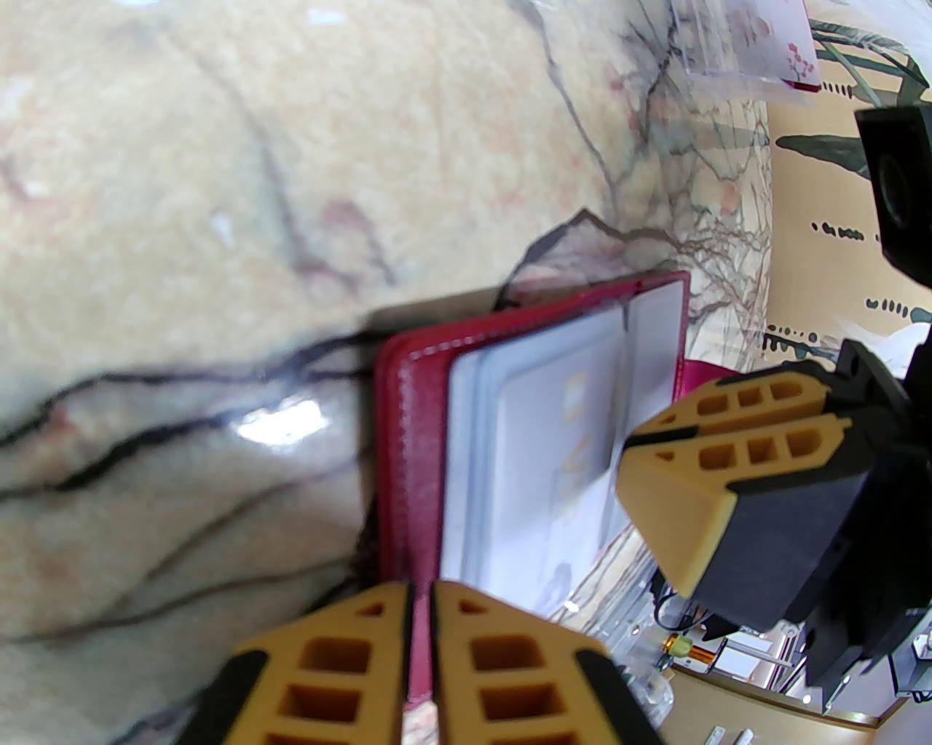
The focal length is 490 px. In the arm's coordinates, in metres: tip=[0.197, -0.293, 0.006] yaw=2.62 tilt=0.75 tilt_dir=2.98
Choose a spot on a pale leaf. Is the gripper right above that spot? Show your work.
Pale leaf: at (648, 356)
Going straight down, the gripper lands at: (391, 577)
Offset right in the picture ≈ 0.099 m
Offset up in the picture ≈ 0.034 m
Picture right, in the arm's axes = (cos(yaw), sin(yaw)) = (cos(2.62), sin(2.62)) = (-0.867, 0.498)
Picture up, in the arm's axes = (-sin(yaw), cos(yaw)) = (-0.498, -0.867)
Move = offset right * picture right + offset up * picture up = 0.099 * (-0.867, 0.498) + 0.034 * (-0.498, -0.867) = (-0.103, 0.020) m
New position = tip + move = (0.197, -0.293) + (-0.103, 0.020) = (0.094, -0.273) m
Distance to move = sqrt((-0.103)^2 + 0.020^2) = 0.105 m
Lined up (within 0.02 m)? 0.105 >= 0.02, so no
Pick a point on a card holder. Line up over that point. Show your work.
Card holder: at (400, 451)
Going straight down, the gripper lands at: (391, 577)
Offset right in the picture ≈ -0.003 m
Offset up in the picture ≈ 0.034 m
Picture right, in the arm's axes = (cos(yaw), sin(yaw)) = (cos(2.62), sin(2.62)) = (-0.867, 0.498)
Picture up, in the arm's axes = (-sin(yaw), cos(yaw)) = (-0.498, -0.867)
Move = offset right * picture right + offset up * picture up = -0.003 * (-0.867, 0.498) + 0.034 * (-0.498, -0.867) = (-0.014, -0.031) m
New position = tip + move = (0.197, -0.293) + (-0.014, -0.031) = (0.183, -0.324) m
Distance to move = sqrt((-0.014)^2 + (-0.031)^2) = 0.034 m
Lined up to begin with (within 0.02 m)? 0.034 >= 0.02, so no
